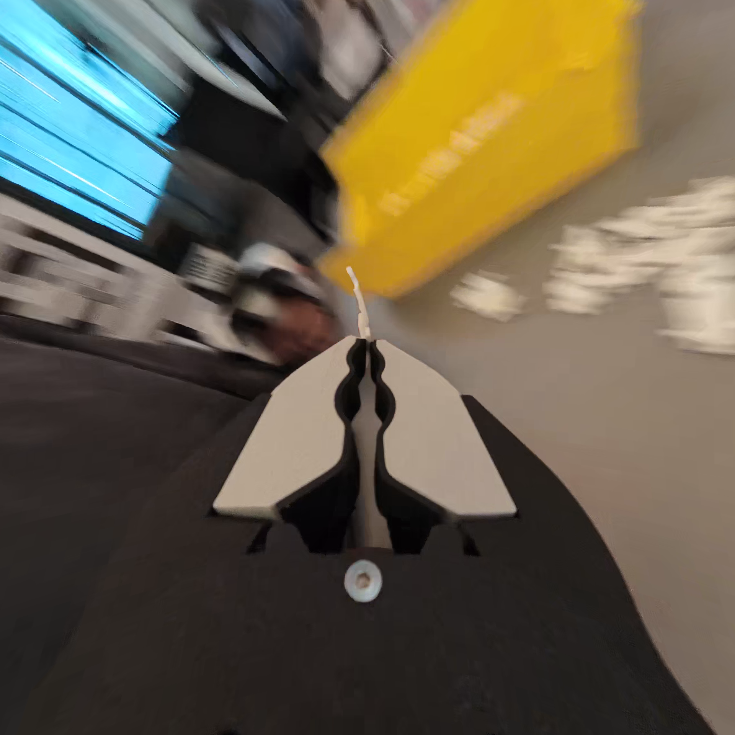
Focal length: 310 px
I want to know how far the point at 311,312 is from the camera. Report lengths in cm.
Approximately 33.2 cm
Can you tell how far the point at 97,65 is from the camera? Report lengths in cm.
Approximately 332.1 cm
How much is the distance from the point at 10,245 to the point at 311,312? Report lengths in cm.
Approximately 49.2 cm
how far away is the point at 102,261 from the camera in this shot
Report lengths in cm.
Approximately 52.0 cm
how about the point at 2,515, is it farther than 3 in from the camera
Yep
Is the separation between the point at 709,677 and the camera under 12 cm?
Nope
